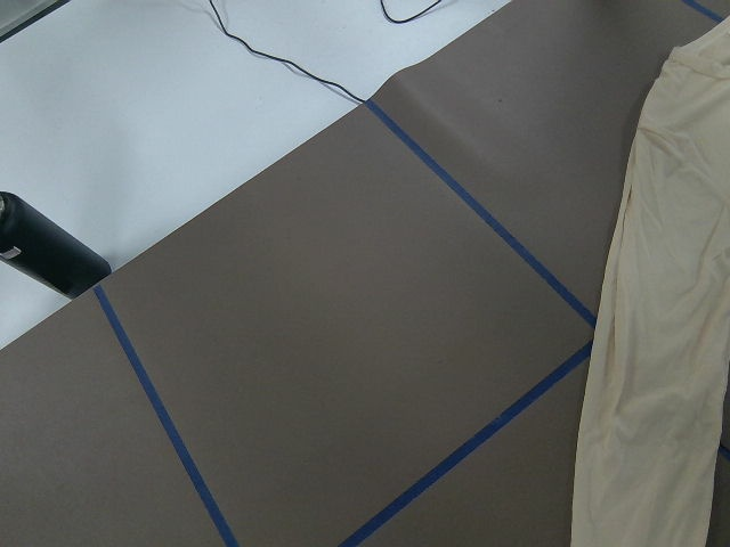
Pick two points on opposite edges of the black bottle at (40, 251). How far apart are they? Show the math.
Real size ≈ 6.8 cm
Edges: (25, 272), (59, 226)
Size in pixels = √((59 - 25)² + (272 - 226)²) = 57 px
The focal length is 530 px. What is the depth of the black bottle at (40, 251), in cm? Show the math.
Depth = focal length · real size / size in pixels = 530 · 6.8 / 57 = 63.2 cm
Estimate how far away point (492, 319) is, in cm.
53.9
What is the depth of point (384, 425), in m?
0.513
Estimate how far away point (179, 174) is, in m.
0.809
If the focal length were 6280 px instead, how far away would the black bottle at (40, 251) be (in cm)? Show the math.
Depth = focal length · real size / size in pixels = 6280 · 6.8 / 57 = 749.2 cm
